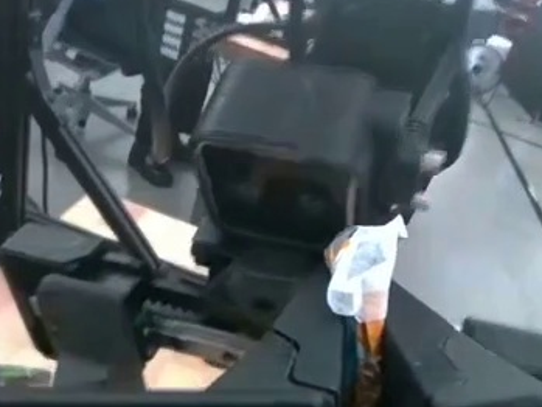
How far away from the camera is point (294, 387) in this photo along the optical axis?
59mm

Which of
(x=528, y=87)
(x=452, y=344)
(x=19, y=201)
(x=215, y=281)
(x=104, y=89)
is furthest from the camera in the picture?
(x=528, y=87)

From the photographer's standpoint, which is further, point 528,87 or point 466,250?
point 528,87

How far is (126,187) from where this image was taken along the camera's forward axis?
7.225ft

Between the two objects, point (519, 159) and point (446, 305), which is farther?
point (519, 159)

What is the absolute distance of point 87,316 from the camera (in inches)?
5.79

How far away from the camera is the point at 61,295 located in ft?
0.485

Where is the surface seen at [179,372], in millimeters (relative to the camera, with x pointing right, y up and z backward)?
(-99, -184, -546)

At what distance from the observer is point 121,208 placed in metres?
0.560

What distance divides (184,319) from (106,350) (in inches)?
0.96

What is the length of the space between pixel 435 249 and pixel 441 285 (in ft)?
1.043

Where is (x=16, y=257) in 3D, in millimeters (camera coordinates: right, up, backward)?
(-79, -17, -159)

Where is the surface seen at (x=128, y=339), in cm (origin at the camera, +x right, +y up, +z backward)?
(-4.1, -4.0, -14.7)

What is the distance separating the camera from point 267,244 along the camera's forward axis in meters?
0.161

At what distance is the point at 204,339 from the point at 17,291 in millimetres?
64

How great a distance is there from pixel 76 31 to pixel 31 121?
5.283 ft

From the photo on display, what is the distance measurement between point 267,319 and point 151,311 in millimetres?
37

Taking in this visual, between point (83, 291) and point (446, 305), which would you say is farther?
point (446, 305)

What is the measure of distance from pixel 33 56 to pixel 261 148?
1.494 ft

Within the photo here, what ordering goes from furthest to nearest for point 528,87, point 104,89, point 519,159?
point 528,87 > point 519,159 > point 104,89

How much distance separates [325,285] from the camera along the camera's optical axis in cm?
9.5

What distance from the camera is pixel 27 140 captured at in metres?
0.548

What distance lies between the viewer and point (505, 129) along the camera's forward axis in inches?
194.68
